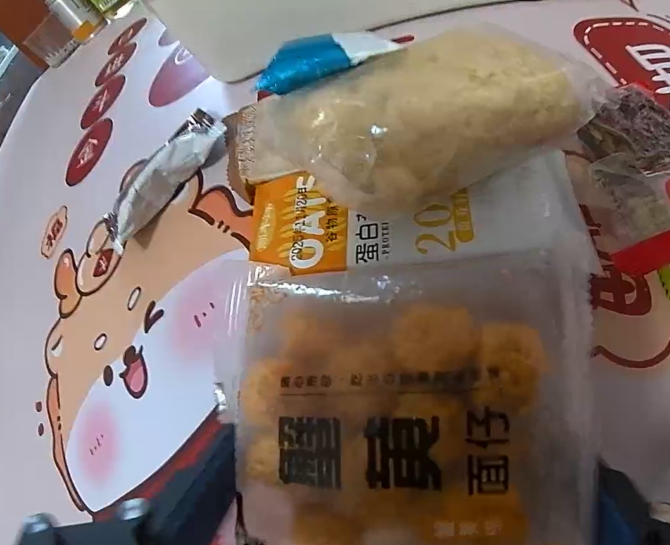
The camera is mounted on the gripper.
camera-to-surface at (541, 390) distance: 7.3 centimeters
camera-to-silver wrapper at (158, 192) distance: 17.5 centimeters
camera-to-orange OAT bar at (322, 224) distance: 12.7 centimeters
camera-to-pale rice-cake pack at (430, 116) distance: 9.8 centimeters
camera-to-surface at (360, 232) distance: 12.1 centimeters
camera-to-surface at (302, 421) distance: 8.4 centimeters
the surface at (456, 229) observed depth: 11.2 centimeters
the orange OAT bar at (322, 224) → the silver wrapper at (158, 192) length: 9.9 centimeters
